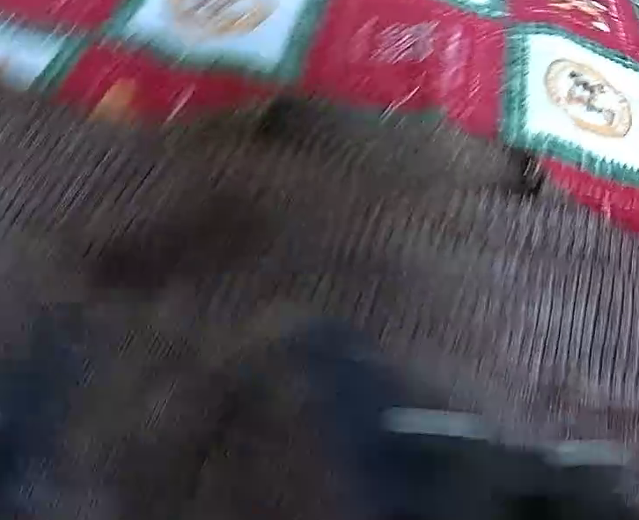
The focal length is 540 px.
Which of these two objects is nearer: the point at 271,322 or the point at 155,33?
the point at 271,322

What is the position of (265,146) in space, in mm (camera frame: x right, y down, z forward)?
(-19, -40, 187)

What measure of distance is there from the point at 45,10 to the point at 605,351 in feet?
0.914

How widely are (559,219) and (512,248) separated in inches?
0.98

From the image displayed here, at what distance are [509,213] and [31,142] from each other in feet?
0.576

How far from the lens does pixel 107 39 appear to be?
21.3 cm

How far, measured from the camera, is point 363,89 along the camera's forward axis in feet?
0.728

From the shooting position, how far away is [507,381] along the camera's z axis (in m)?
0.154

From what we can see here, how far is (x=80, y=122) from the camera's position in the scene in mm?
187

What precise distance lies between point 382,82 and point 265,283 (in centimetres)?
11.3

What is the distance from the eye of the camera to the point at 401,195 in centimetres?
18.4

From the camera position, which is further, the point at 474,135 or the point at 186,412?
the point at 474,135

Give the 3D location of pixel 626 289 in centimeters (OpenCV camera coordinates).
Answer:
(11.1, 1.4, 17.1)

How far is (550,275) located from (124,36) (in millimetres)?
201

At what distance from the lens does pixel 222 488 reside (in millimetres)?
133

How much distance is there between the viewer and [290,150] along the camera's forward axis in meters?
0.189

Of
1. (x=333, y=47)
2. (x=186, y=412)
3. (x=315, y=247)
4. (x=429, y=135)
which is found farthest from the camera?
(x=333, y=47)

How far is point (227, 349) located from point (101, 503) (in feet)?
0.184

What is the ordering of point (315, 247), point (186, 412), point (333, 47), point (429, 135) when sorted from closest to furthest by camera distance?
point (186, 412), point (315, 247), point (429, 135), point (333, 47)

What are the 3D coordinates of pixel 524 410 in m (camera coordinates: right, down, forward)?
(0.063, 0.046, 0.151)

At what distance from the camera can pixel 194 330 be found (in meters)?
0.152

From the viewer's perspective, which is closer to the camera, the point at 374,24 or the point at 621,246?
the point at 621,246

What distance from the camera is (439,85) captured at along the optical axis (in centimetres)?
22.9
